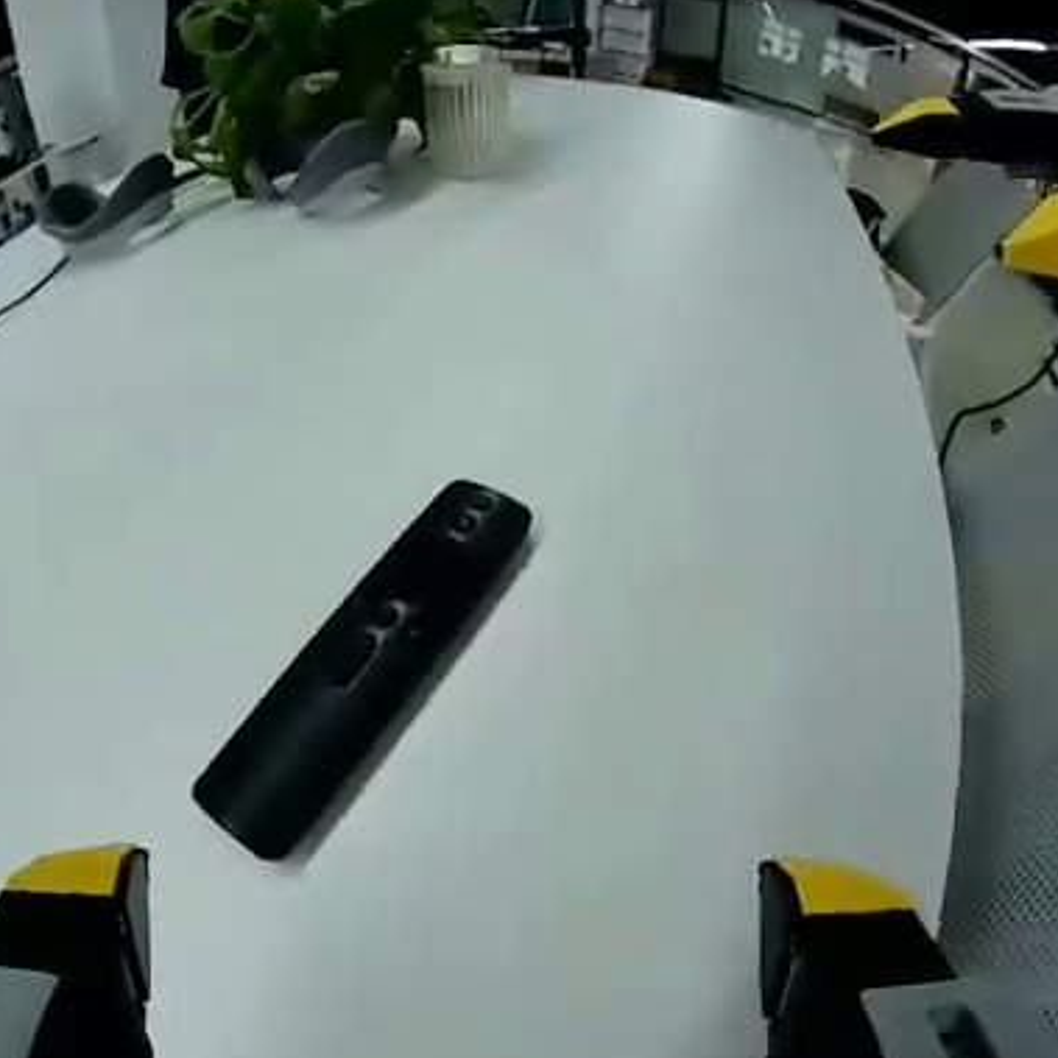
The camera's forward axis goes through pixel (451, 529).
[request] pos of the leafy potted plant relative to cam, x forward, y left, z up, in inches
[reply] 15.9, 6.3, 17.7
[request] Please state where the black remote is relative to the camera as three numbers (x, y, z) in inches, using axes x forward, y left, z up.
[reply] 6.5, 2.1, -2.3
